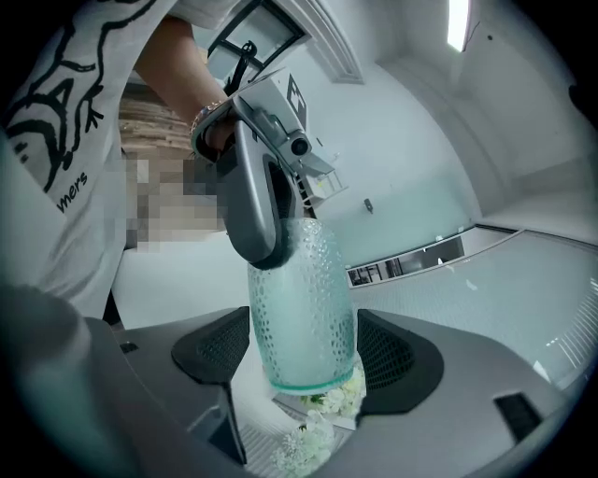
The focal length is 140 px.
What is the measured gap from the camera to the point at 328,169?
207.1 cm

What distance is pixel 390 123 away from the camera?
1490mm

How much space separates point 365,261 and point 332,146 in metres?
1.974

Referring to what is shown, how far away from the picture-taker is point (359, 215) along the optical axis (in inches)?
80.40

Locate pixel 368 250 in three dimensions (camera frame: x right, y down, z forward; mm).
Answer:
(1067, 153, 2034)

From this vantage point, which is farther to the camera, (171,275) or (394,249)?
(394,249)

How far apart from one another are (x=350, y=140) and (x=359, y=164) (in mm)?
439

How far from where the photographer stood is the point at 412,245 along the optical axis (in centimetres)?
164.4

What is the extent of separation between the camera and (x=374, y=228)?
1.940m

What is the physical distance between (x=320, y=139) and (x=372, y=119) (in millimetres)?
904

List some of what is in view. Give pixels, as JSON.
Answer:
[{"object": "cup", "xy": [304, 318]}]

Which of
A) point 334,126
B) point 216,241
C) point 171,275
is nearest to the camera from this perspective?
point 171,275

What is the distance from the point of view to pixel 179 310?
291 mm

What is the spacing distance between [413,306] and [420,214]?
1.506m

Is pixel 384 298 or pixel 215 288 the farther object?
pixel 384 298

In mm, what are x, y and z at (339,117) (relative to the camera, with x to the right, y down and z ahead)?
(682, -2076, 1873)

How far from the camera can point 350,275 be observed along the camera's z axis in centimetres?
264.0

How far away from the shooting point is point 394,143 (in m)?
1.534
